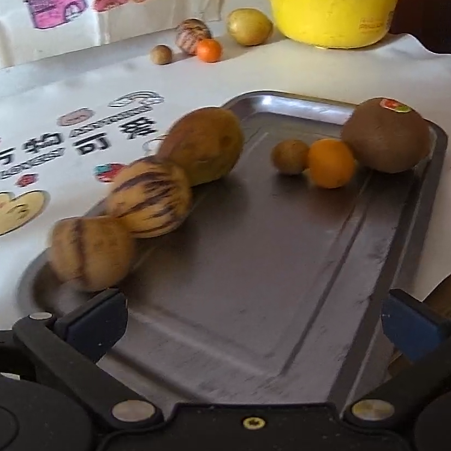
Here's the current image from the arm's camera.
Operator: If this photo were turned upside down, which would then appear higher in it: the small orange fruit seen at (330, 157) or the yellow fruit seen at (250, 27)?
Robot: the small orange fruit
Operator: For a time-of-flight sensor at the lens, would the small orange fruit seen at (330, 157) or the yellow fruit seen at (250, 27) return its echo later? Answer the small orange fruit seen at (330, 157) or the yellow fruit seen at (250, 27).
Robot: the yellow fruit
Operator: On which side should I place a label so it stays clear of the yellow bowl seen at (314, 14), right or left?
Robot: left
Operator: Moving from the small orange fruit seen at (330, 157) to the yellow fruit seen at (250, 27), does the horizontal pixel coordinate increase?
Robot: no
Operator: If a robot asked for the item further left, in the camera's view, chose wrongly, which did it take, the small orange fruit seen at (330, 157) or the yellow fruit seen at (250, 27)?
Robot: the small orange fruit
